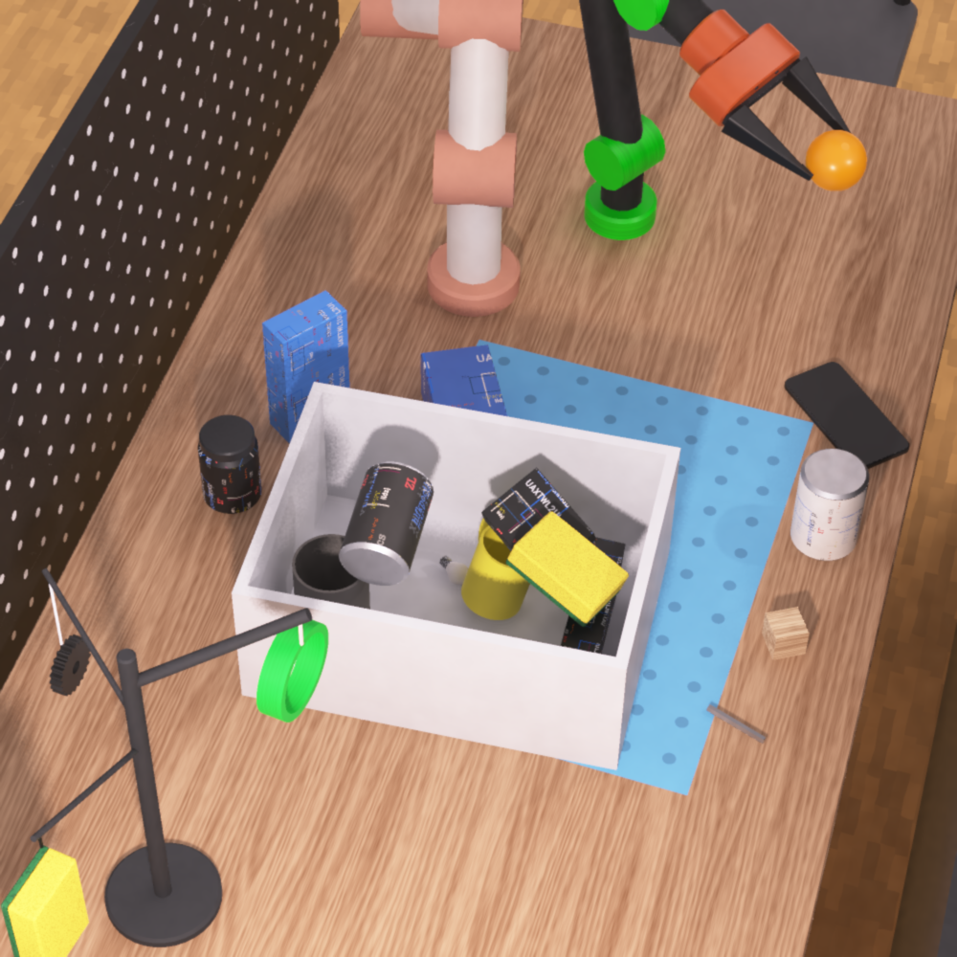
| the can at (387, 523) range from camera | 2.5 metres. |
| point (902, 438) distance to camera | 2.8 metres. |
| depth reading for point (580, 412) | 2.8 metres. |
| the sponge at (46, 907) depth from viewpoint | 2.0 metres. |
